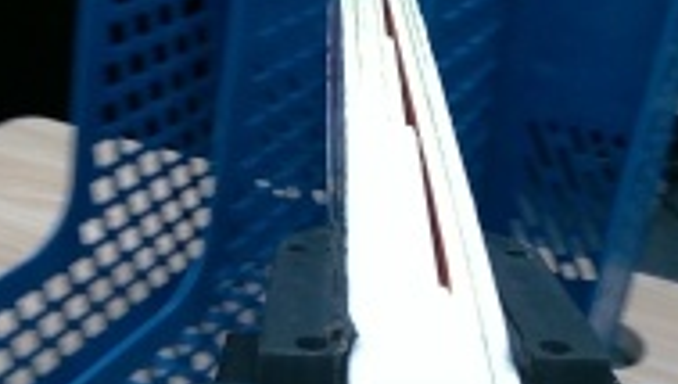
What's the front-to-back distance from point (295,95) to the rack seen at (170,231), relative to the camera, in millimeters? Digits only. 68
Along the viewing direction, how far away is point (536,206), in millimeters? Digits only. 411
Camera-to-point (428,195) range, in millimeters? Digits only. 104
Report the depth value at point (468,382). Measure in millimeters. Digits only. 73
